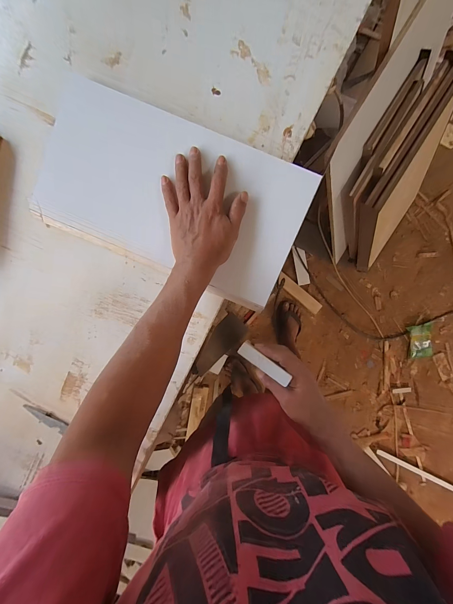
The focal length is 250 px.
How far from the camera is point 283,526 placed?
0.22 metres

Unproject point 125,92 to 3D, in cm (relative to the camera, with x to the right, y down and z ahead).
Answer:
(-14.3, -29.7, 36.2)

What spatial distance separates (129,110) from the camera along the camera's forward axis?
0.36 meters

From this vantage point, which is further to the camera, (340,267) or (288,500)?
(340,267)

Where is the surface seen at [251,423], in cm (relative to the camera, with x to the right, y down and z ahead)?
(4.5, 22.2, 46.7)

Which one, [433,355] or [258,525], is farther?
[433,355]

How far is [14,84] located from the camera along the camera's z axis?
374mm

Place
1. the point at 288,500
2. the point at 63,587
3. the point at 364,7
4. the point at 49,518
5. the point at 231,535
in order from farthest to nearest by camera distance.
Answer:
1. the point at 364,7
2. the point at 288,500
3. the point at 231,535
4. the point at 49,518
5. the point at 63,587

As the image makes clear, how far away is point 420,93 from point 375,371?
102.9 cm

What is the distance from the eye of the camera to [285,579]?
17.6 centimetres

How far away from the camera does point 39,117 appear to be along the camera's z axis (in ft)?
1.23

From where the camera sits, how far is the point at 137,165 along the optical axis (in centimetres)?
36.8

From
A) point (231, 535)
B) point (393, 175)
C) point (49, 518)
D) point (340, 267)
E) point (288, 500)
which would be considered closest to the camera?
point (49, 518)

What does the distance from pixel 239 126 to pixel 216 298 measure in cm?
24.9

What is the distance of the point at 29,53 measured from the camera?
14.49 inches

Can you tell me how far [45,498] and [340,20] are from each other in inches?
23.67

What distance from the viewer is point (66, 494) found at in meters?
0.17

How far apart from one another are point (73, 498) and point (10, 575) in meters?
0.04

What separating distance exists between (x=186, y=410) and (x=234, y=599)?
109.4 cm

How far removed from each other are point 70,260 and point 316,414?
42.8 centimetres

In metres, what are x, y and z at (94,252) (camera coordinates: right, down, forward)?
(-0.201, -0.076, 0.388)

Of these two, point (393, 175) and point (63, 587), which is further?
point (393, 175)

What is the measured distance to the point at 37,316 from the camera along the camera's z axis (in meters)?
0.41
